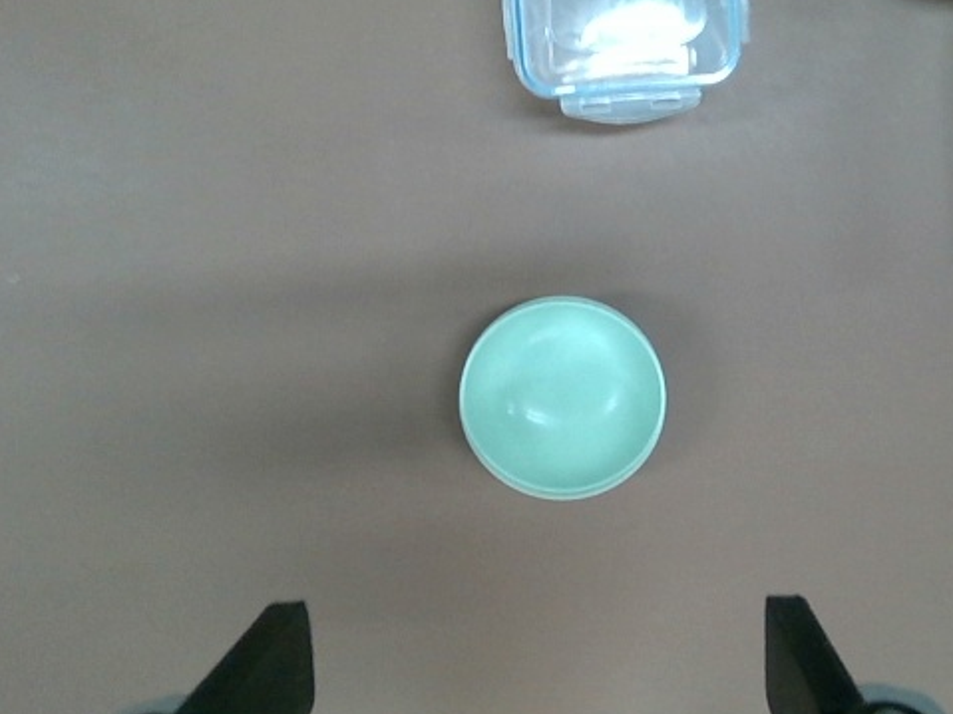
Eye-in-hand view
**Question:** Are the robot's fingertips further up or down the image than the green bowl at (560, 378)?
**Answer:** down

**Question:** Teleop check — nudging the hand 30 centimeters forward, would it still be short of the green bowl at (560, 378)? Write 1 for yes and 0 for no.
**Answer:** 1

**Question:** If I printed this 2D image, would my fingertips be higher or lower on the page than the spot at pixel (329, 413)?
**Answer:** lower

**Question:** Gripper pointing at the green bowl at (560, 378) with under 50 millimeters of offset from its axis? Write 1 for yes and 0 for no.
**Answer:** 1

